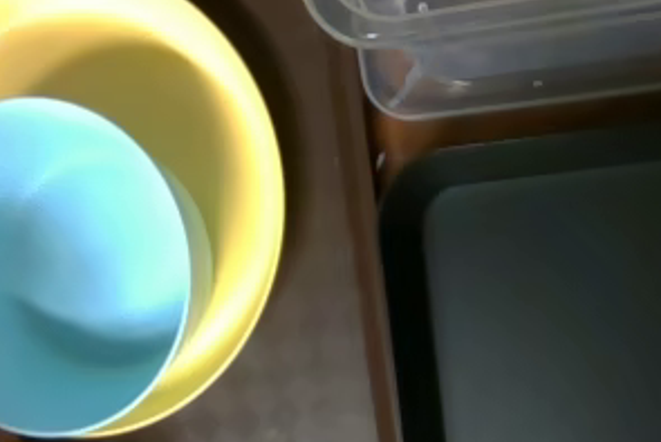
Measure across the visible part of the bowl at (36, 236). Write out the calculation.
True size ≈ 12.2 cm
Opposite edges: (40, 99), (40, 436)
Size in pixels = 436 - 99 = 337 px
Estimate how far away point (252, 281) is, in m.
0.284
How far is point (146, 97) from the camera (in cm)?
29.1
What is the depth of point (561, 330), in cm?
27.6
